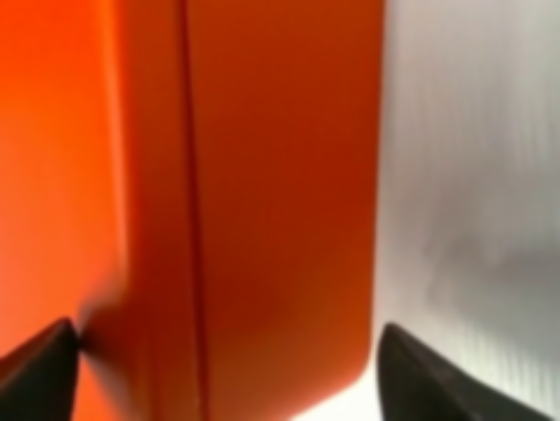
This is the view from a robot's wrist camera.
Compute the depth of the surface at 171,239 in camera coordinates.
The surface at 171,239 sits about 4.9 in away.
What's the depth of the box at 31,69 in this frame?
It's about 5.3 in away.
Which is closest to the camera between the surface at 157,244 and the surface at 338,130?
The surface at 157,244.
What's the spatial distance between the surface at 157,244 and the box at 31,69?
Just about 1.8 in.
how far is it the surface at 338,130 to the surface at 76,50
roughly 2.2 in
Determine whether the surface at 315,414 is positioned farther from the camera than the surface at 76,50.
Yep
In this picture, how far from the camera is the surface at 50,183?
The surface at 50,183 sits about 5.5 in away.
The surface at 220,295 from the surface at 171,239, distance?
I get 0.7 in.
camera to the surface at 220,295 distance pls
Looks like 5.3 in.
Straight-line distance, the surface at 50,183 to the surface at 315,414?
My estimate is 4.2 in.
